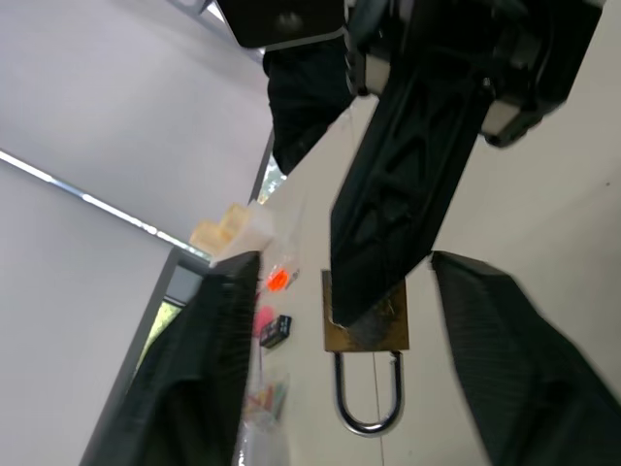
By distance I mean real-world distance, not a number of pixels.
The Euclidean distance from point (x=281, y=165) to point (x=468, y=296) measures 91.4 centimetres.
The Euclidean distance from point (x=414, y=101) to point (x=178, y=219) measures 96.2 centimetres.
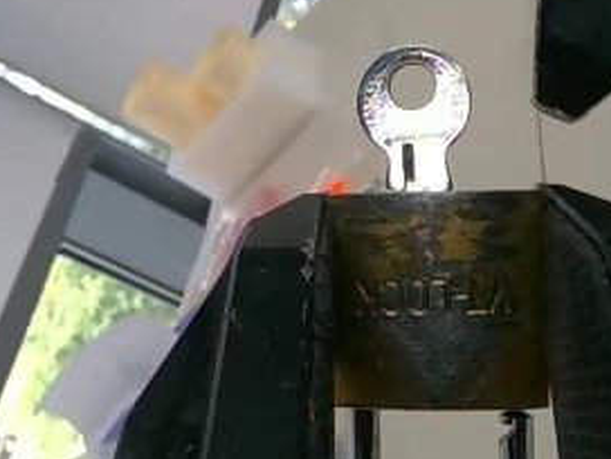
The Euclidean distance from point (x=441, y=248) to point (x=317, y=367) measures 2.9 centimetres.
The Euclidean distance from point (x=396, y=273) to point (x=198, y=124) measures 58.6 centimetres.
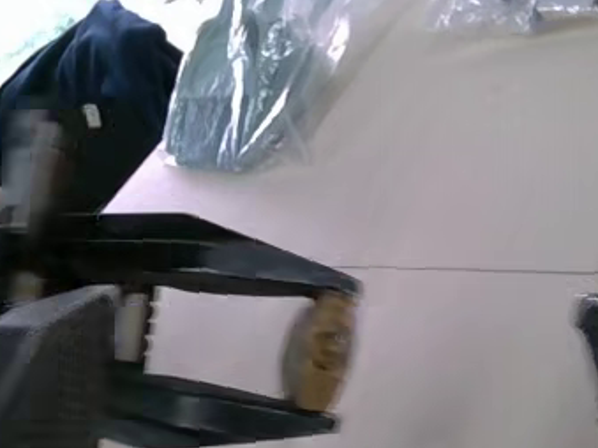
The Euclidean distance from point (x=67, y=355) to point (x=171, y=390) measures 6.7 centimetres.
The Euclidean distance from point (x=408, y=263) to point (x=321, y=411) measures 22.9 centimetres.
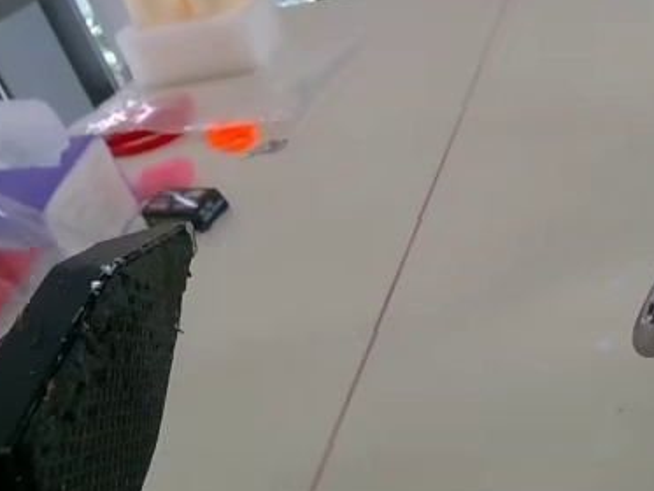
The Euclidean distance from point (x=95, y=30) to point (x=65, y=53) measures 4.8 centimetres.
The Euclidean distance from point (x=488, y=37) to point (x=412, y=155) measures 17.2 centimetres.
